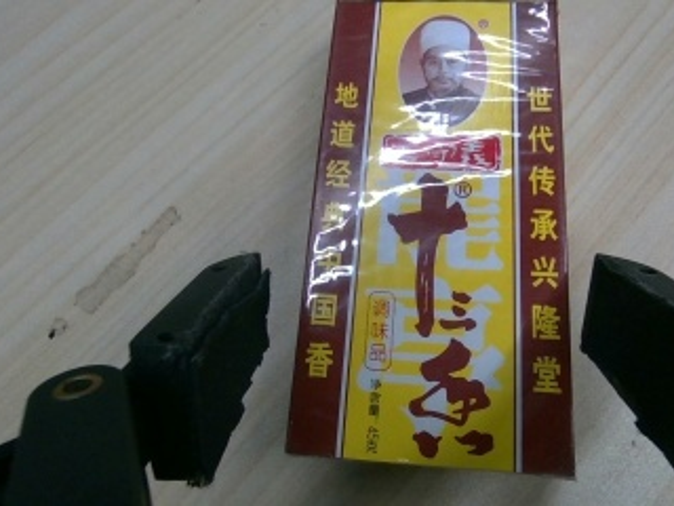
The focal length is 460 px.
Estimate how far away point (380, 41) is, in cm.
12.0
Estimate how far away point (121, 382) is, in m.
0.062
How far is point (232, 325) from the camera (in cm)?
7.9
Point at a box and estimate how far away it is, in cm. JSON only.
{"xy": [432, 374], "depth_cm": 9.6}
